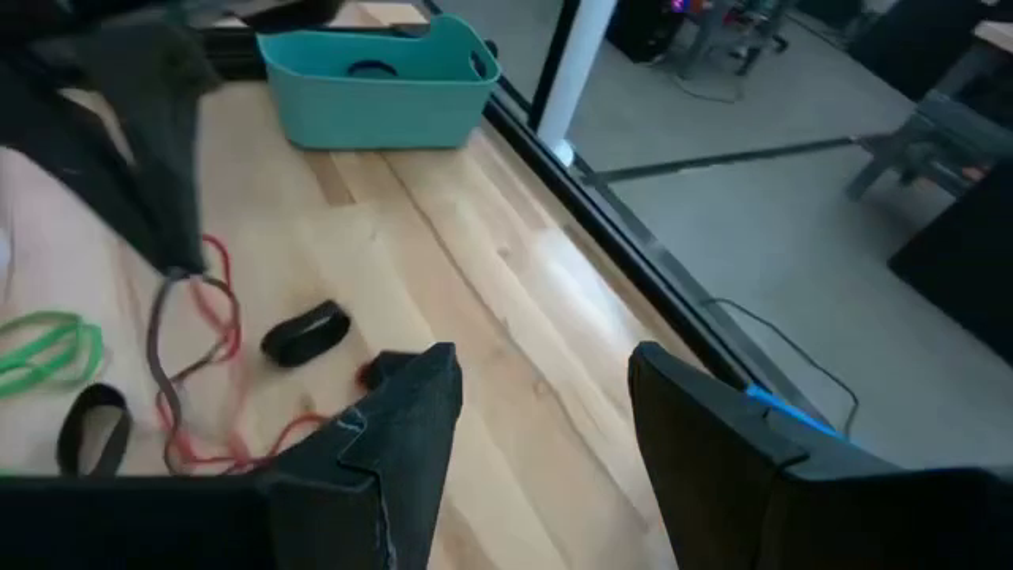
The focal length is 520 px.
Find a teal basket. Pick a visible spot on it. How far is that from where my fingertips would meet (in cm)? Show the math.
Where the fingertips would meet: pixel (553, 369), depth ≈ 10.9 cm
Teal basket: pixel (374, 92), depth ≈ 41.9 cm
Ahead = object depth − fingertip depth = 41.9 − 10.9 = 31.0 cm
Right of the fingertips ≈ -11.6 cm
Down from the fingertips ≈ -17.3 cm
Total distance = √(ahead² + right² + down²) = √(31.0² + (-11.6)² + (-17.3)²) = 37.3 cm
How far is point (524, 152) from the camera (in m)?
0.52
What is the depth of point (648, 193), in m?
2.09
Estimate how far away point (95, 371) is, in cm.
28.3
